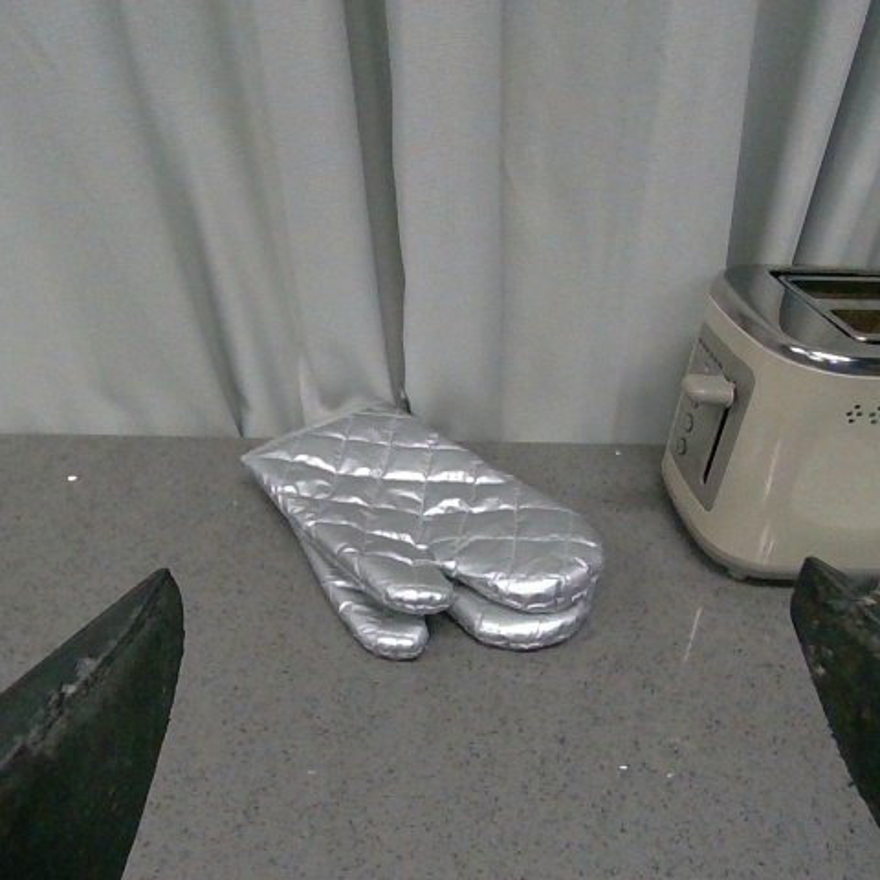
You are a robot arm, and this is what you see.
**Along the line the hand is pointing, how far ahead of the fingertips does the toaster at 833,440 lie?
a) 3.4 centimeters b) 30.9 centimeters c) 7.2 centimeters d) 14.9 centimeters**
b

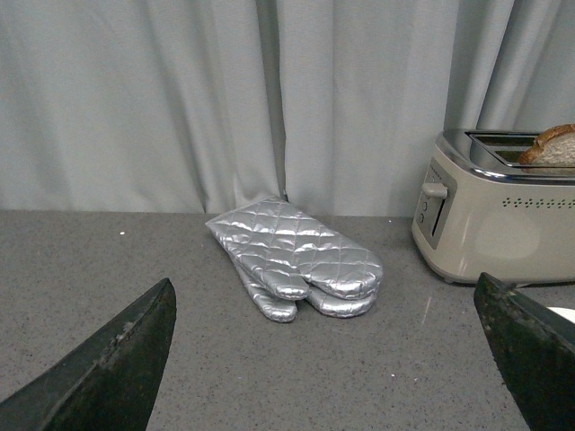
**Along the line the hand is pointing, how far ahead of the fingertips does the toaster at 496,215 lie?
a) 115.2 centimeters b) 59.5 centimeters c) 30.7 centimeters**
c

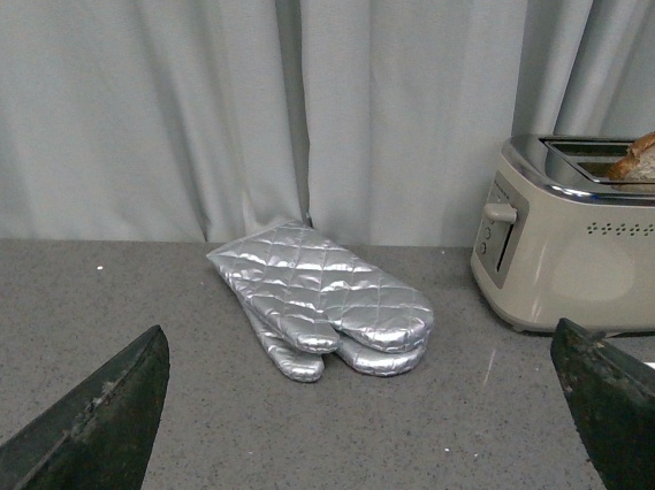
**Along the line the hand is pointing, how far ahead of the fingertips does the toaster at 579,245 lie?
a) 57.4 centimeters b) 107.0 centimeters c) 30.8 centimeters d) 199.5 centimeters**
c

